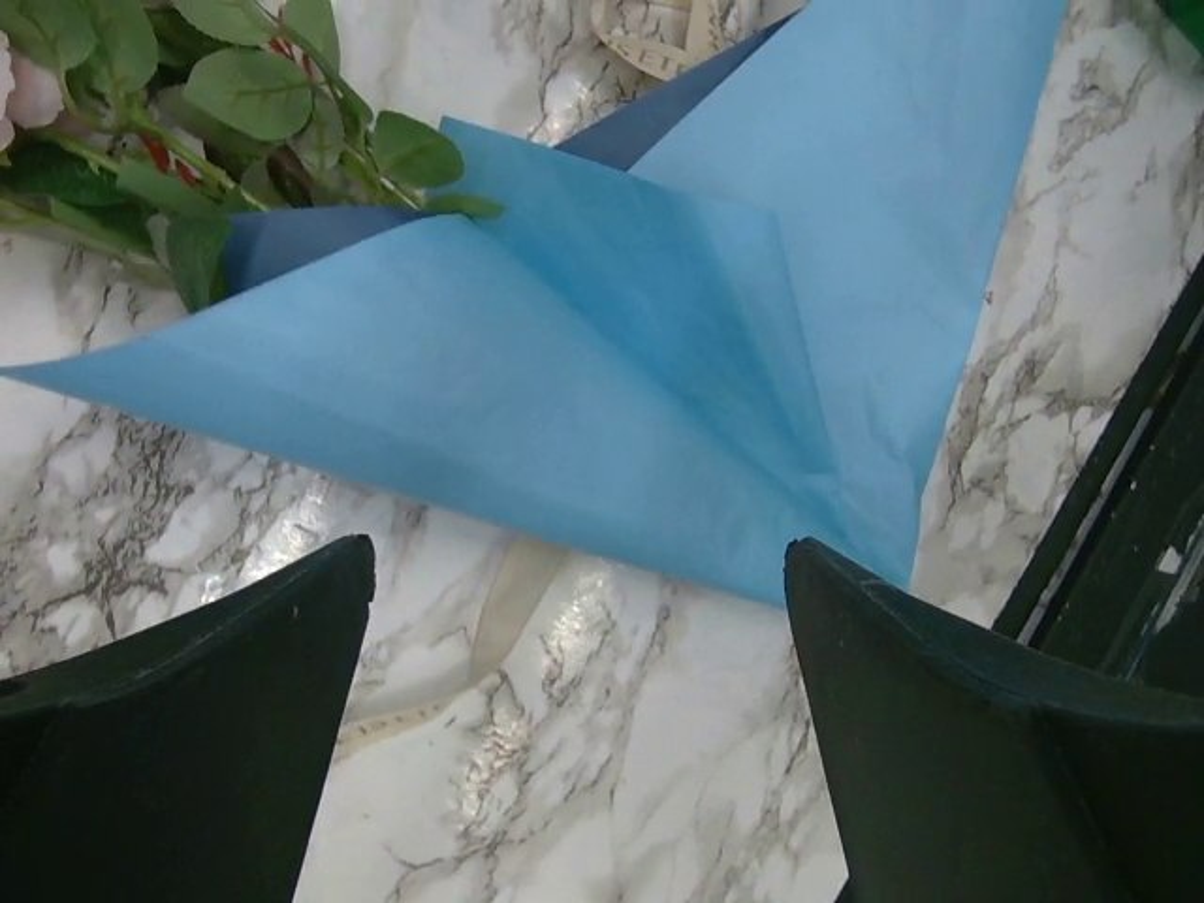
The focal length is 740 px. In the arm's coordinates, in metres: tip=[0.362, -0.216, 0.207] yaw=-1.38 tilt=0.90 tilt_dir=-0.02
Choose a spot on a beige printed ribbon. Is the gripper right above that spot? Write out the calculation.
Beige printed ribbon: at (533, 563)
Spot straight below the gripper: (504, 511)
Gap right in the picture ≈ 0.020 m
Gap up in the picture ≈ -0.028 m
Picture right, in the arm's axes = (cos(yaw), sin(yaw)) = (cos(-1.38), sin(-1.38)) = (0.190, -0.982)
Picture up, in the arm's axes = (-sin(yaw), cos(yaw)) = (0.982, 0.190)
Move = gap right * picture right + gap up * picture up = 0.020 * (0.190, -0.982) + (-0.028) * (0.982, 0.190) = (-0.024, -0.025) m
Goal = tip + move = (0.362, -0.216) + (-0.024, -0.025) = (0.338, -0.241) m
Distance to move = sqrt((-0.024)^2 + (-0.025)^2) = 0.035 m
Lined up (within 0.02 m)? 0.035 >= 0.02, so no
